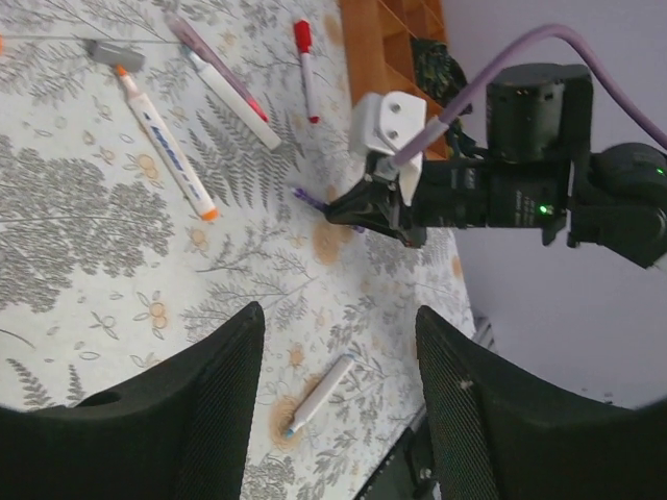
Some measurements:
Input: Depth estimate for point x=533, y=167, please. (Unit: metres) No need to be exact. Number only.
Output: 0.33
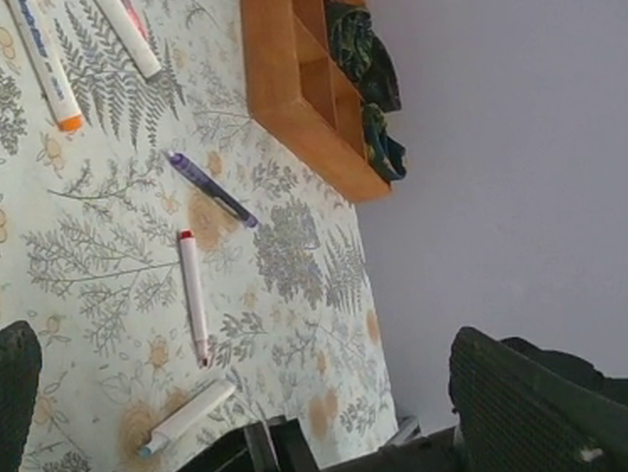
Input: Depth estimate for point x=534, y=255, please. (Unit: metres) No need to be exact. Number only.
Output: 0.87
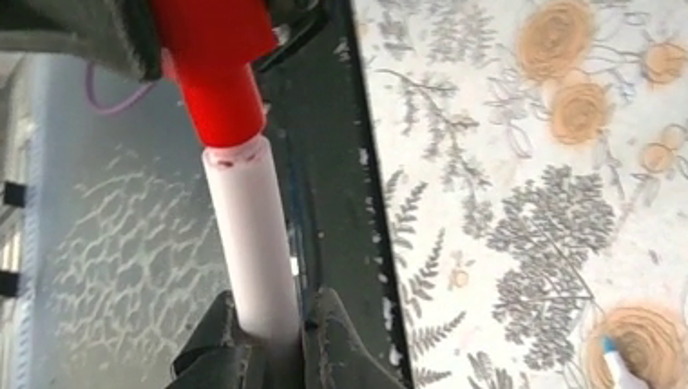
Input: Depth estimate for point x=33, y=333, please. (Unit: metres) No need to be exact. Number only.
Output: 0.74
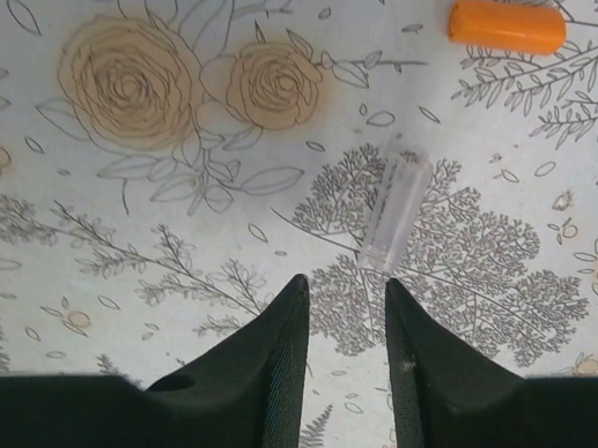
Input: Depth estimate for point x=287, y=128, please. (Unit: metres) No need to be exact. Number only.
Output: 0.15
